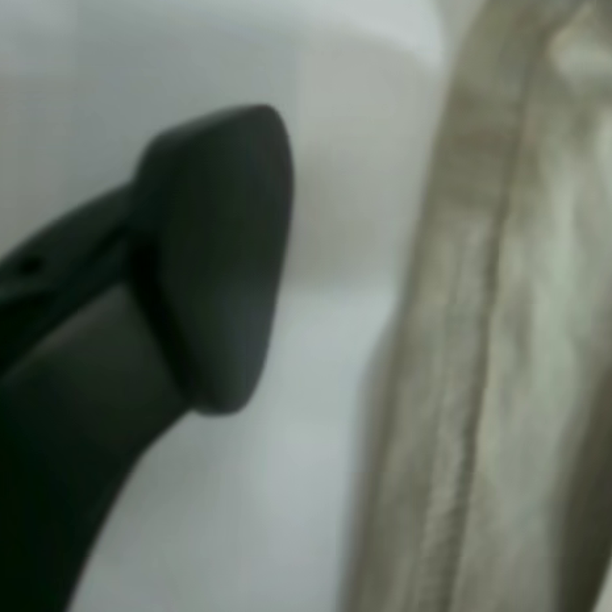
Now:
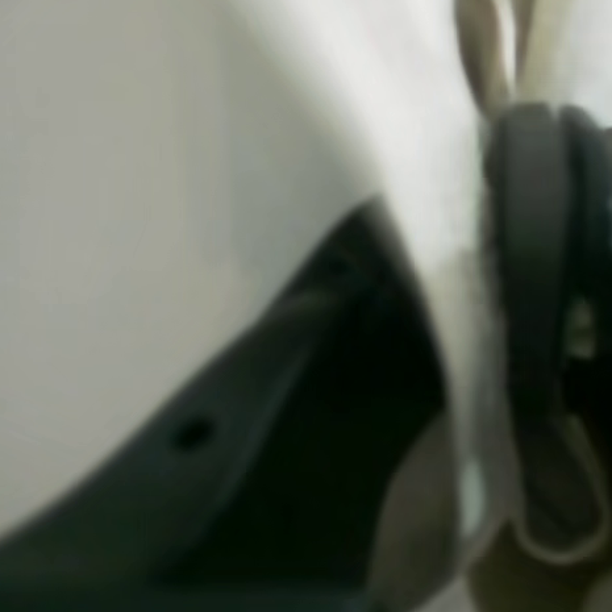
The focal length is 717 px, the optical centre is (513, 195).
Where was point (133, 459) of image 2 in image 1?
on the gripper
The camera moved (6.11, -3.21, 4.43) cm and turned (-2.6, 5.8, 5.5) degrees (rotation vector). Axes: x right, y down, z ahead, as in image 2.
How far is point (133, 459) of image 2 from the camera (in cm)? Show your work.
Same point in image 1: it moves with the camera, so can't triangulate
Depth by eye: about 5.9 cm
